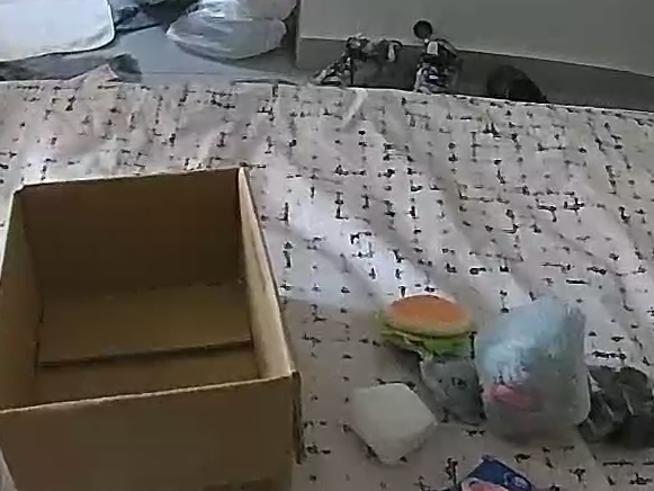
Going sideways from the right border of the picture to the blue plush, would the path cross the white block located at 393,421's horizontal position? No.
Splitting the image down the middle and listing items per half, on which half's list, left or right, does the blue plush not appear? Left.
After rotating the image 180 degrees, would the white block located at 393,421 be shown higher than the toy burger? Yes.
Would turning the camera to the left make the open cardboard box located at 140,342 drift toward the edge of the frame? No.
